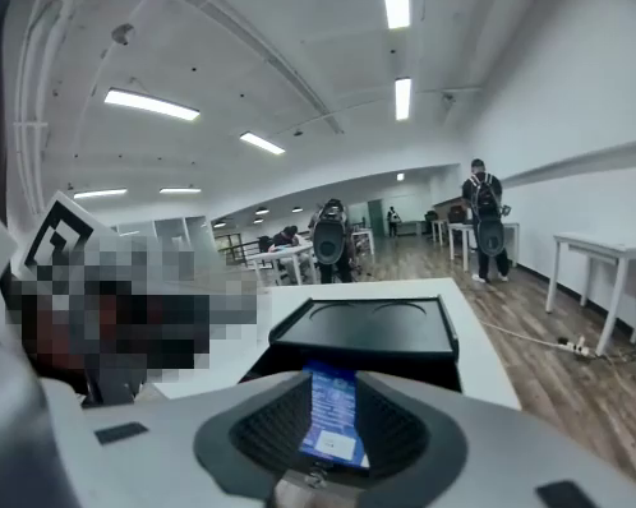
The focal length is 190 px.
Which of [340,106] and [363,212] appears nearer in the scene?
[340,106]

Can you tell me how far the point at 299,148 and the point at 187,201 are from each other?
369.5 cm

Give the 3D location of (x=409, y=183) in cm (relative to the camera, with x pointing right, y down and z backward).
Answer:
(257.9, -210.0, -511.9)

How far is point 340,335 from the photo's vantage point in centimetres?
23.4

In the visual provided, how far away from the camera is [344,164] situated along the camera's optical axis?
4451 mm

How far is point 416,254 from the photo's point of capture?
13.798ft

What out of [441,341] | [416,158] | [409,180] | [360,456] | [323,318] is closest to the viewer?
[360,456]

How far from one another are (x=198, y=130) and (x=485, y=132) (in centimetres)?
519.6

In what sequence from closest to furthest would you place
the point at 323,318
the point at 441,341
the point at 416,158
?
the point at 441,341
the point at 323,318
the point at 416,158

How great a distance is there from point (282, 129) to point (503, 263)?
181.77 inches

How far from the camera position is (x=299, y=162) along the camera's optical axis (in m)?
4.699

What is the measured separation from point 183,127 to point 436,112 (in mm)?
4869

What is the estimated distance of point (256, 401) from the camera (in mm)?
65

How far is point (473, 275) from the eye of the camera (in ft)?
7.771

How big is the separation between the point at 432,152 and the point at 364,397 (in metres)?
5.095

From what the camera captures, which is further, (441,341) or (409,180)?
(409,180)

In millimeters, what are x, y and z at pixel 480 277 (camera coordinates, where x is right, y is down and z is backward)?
(2228, 270, -2119)

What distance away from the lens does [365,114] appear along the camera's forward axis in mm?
3536

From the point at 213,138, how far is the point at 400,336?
15.954 feet

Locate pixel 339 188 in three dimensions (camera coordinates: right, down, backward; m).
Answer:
(0.549, -1.784, -5.124)

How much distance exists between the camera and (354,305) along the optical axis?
31.6 centimetres

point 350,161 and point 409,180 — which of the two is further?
point 409,180

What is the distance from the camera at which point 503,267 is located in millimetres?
1897
